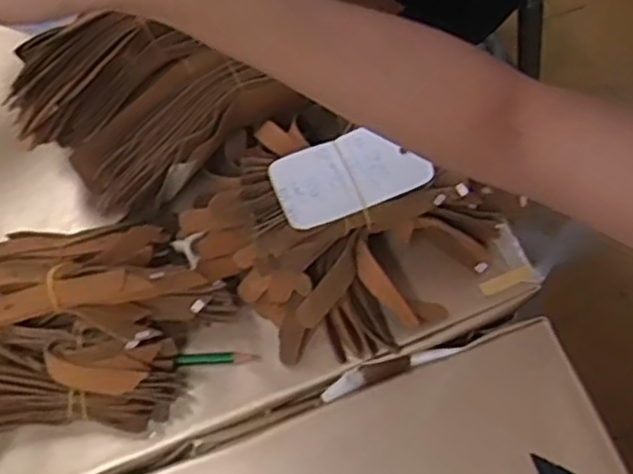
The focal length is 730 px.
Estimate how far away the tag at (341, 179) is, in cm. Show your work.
Edges: (286, 218), (432, 163)
True size: about 10.5 cm
Size in pixels = sqrt((432 - 286)^2 + (218 - 163)^2) = 156 px
Depth = focal length * true size / size in pixels = 730 * 10.5 / 156 = 49.1 cm
